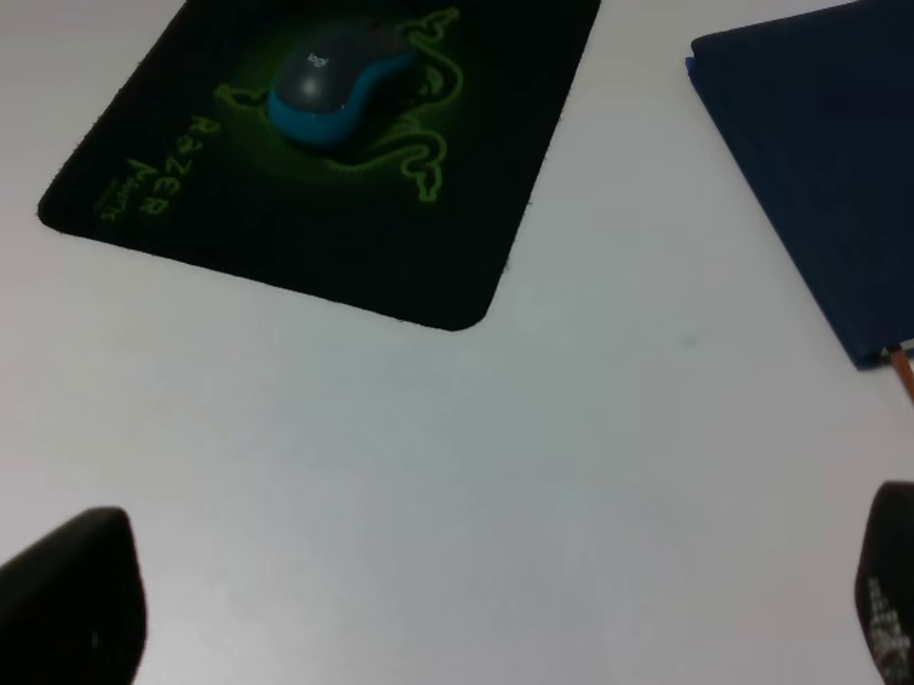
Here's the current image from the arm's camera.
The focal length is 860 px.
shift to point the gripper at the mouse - 0.071 m to the left, then 0.027 m up.
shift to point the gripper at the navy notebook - 0.179 m to the right, then 0.019 m up.
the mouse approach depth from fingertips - 0.367 m.
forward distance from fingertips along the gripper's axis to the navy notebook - 0.373 m.
